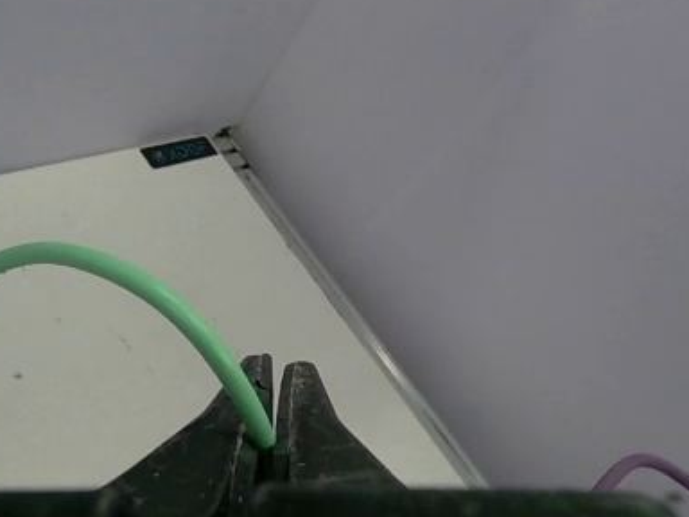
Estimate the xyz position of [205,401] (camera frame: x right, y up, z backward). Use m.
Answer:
(-0.144, -0.148, -0.717)

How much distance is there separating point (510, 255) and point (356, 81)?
0.923 feet

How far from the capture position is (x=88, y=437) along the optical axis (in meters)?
0.629

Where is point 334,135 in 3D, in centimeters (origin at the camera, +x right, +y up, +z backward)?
(-1.4, 15.7, -91.3)

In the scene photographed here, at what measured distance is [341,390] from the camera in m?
0.824

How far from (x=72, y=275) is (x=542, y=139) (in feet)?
1.674

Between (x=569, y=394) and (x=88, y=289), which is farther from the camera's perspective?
(x=569, y=394)

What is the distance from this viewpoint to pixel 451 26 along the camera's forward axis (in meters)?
0.783

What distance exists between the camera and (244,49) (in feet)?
2.833

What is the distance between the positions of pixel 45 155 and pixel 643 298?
2.168 feet

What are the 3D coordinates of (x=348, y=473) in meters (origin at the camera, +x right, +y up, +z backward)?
(0.001, -0.026, -0.085)

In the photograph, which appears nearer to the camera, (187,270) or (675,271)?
(675,271)

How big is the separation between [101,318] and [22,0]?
0.998 ft

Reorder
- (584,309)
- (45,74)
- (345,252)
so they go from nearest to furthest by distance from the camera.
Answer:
(45,74) → (584,309) → (345,252)

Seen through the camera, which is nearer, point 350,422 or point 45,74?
point 45,74

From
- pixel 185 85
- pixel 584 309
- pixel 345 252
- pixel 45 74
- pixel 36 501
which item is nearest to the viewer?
pixel 36 501

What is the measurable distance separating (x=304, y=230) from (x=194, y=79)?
25.5cm

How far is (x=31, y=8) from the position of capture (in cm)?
59.8

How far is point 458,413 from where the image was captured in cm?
91.4

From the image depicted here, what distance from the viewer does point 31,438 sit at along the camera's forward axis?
1.969ft

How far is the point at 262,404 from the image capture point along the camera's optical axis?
11.0 centimetres

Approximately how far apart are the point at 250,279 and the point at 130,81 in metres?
0.262

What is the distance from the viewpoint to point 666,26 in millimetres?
660
